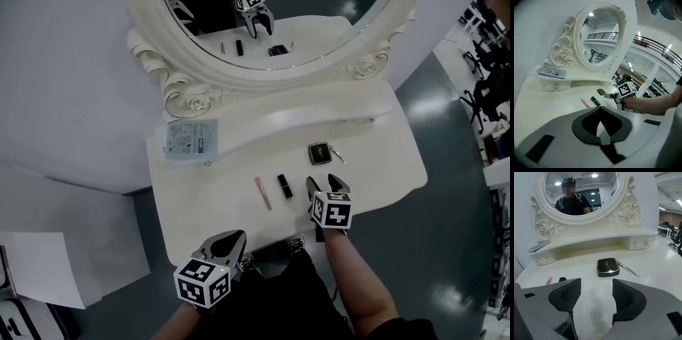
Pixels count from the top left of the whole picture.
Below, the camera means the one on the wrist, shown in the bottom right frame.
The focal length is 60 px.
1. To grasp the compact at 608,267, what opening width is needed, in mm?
Around 67 mm
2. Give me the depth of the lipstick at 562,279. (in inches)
Around 5.6 in
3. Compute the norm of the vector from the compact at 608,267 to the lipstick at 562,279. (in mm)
Around 141 mm
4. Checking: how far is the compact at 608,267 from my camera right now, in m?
Around 0.165 m
